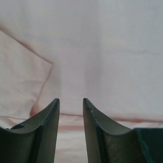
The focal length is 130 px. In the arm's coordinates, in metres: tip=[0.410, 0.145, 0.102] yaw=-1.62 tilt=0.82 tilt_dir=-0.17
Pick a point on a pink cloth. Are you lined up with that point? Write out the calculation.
Pink cloth: at (108, 54)
Spot straight below the gripper: (65, 91)
Gap right in the picture ≈ 0.075 m
Gap up in the picture ≈ 0.064 m
Picture right, in the arm's axes = (cos(yaw), sin(yaw)) = (cos(-1.62), sin(-1.62)) = (-0.049, -0.999)
Picture up, in the arm's axes = (-sin(yaw), cos(yaw)) = (0.999, -0.049)
Move = gap right × picture right + gap up × picture up = 0.075 × (-0.049, -0.999) + 0.064 × (0.999, -0.049) = (0.060, -0.078) m
New position = tip + move = (0.410, 0.145) + (0.060, -0.078) = (0.470, 0.067) m
Length of the move = √(0.060² + (-0.078)²) = 0.098 m
Lined up (within 0.02 m)? 0.098 ≥ 0.02, so no
